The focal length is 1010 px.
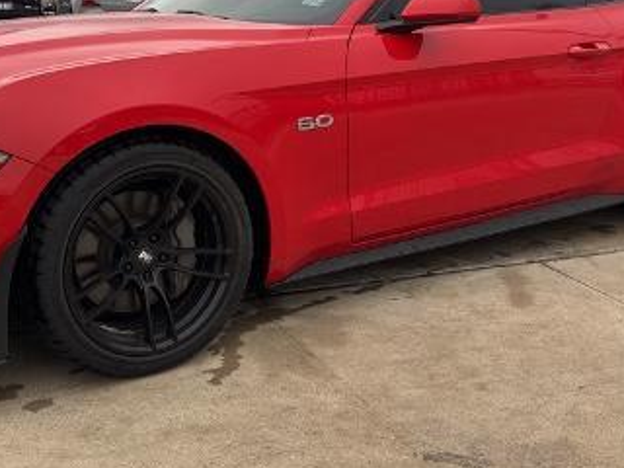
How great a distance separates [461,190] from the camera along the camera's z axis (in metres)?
3.76

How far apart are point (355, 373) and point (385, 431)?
1.29ft

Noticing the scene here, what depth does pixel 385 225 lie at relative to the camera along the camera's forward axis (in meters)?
3.58

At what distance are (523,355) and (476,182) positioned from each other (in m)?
0.75

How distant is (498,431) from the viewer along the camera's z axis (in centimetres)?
283

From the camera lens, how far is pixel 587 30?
161 inches

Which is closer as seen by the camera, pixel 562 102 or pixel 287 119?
pixel 287 119

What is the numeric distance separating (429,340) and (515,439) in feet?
2.33

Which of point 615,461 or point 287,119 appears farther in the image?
point 287,119

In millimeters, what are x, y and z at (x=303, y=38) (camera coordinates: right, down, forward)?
(-28, -649, 3316)

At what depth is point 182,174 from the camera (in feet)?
9.96

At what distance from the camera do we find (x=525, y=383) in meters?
3.14

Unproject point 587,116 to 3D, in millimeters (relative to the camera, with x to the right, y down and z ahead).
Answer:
(1113, -478, 4112)

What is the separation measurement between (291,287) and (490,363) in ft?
3.18

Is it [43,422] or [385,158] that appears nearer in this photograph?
[43,422]

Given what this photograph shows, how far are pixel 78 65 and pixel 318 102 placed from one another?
804mm

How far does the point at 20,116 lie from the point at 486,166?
1.81 meters

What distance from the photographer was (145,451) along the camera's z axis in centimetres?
272

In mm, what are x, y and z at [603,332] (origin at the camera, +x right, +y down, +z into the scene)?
(991, 331, 3535)

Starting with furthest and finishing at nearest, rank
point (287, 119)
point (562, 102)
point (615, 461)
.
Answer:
point (562, 102), point (287, 119), point (615, 461)

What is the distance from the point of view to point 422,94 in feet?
11.6

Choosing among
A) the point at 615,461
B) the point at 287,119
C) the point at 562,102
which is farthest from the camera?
the point at 562,102

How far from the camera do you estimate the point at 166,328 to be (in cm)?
317
